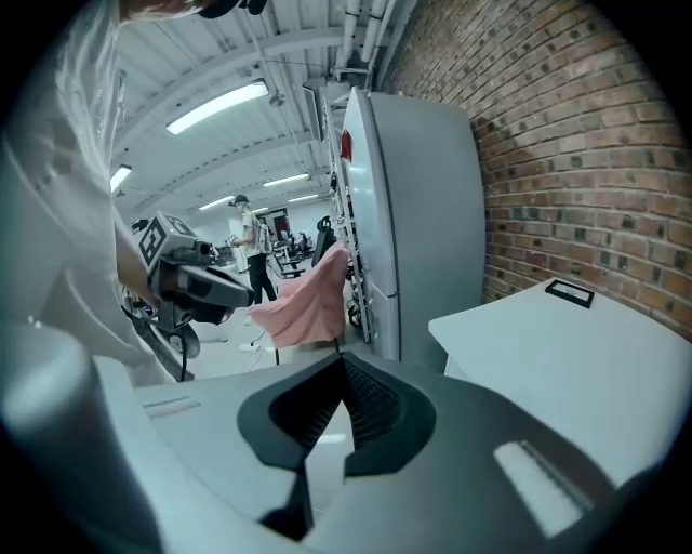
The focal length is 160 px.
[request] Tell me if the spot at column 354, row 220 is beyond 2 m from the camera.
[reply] No.
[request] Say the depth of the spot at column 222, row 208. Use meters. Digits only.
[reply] 3.588
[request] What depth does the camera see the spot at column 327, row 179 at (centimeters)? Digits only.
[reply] 384.9
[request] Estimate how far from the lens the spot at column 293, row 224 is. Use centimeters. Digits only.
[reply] 411.2
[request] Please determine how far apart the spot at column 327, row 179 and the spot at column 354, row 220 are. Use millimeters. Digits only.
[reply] 3511
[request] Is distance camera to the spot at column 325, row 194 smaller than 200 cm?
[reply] No.
